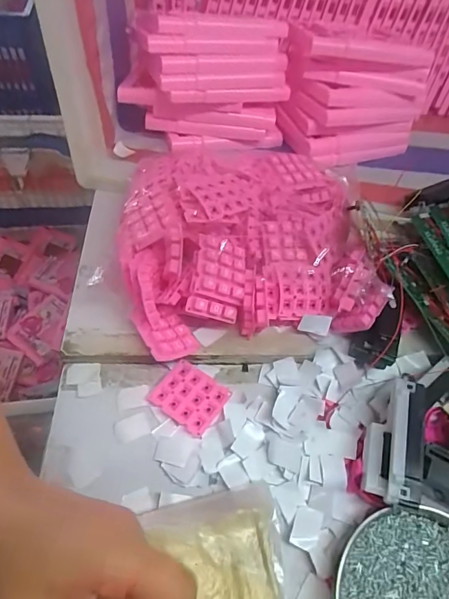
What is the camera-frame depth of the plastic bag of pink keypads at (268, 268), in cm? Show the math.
Opposite edges: (118, 261), (372, 261)
True span across the line of sight ~ 26.0 cm
Apparent span = 372 - 118 = 254 px
Focal length ~ 400 px
Distance from the camera = focal length * true span / apparent span = 400 * 26.0 / 254 = 40.9 cm
